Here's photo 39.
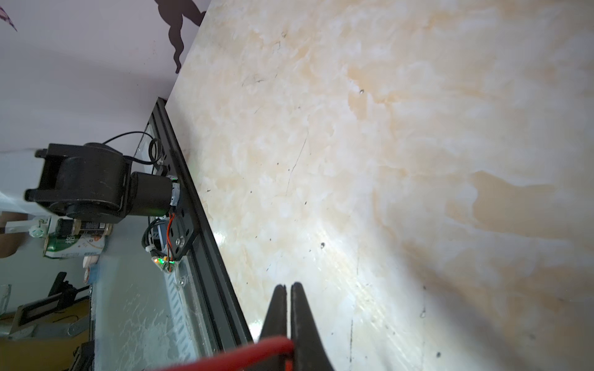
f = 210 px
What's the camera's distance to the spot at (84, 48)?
426 millimetres
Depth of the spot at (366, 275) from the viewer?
148 millimetres
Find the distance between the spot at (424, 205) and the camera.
134 millimetres
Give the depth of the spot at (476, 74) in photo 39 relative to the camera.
129 millimetres
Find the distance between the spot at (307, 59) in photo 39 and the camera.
223 millimetres
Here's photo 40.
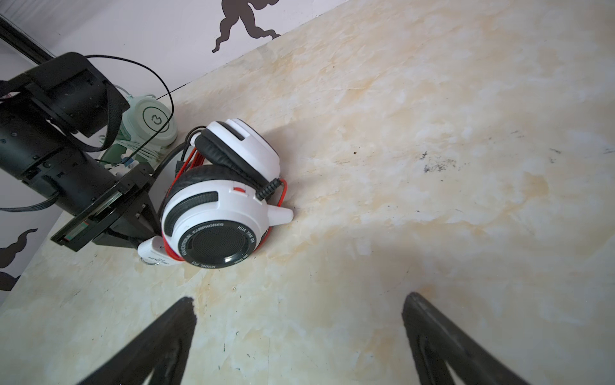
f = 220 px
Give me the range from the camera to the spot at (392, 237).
190 millimetres
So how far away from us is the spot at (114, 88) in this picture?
257 millimetres
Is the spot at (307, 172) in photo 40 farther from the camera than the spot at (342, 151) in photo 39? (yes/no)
Yes
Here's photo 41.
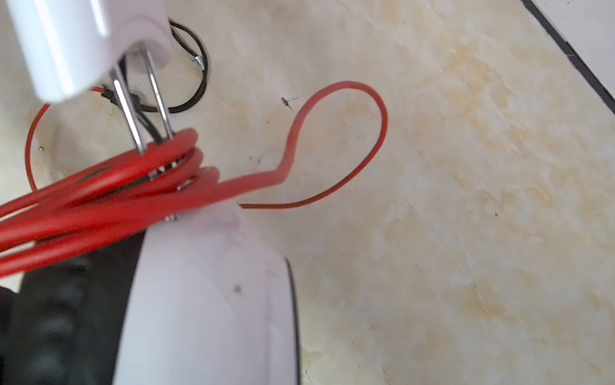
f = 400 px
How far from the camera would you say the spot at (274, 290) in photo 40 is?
214 millimetres
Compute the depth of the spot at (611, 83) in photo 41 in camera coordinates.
573 millimetres
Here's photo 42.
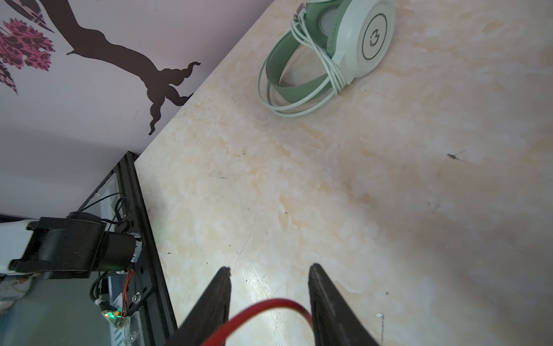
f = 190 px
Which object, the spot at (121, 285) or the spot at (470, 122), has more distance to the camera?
The spot at (121, 285)
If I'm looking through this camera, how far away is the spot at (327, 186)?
270 millimetres
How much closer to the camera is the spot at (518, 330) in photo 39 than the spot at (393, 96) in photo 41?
312 millimetres
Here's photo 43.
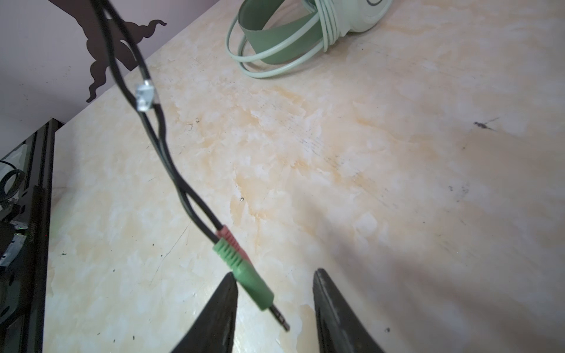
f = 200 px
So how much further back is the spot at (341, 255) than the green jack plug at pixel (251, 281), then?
55 millimetres
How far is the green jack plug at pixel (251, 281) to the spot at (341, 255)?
82 millimetres
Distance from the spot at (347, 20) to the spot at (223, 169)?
204 millimetres
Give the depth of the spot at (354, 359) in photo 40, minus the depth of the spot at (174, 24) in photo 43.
-331 millimetres
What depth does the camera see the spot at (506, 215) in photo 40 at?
163 millimetres
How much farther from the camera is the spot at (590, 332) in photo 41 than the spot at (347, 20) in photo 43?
269 millimetres
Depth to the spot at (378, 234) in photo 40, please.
197 millimetres
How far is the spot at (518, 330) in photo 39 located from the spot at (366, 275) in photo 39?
73 millimetres
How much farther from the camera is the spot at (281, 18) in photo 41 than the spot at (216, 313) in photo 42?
293 millimetres
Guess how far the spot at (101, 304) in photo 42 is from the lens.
359 millimetres
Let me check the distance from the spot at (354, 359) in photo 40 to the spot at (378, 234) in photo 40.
93 millimetres
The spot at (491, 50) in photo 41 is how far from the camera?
477 millimetres
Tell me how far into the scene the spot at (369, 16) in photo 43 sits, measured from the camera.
225 millimetres
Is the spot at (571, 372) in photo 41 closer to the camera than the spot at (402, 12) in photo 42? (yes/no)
No
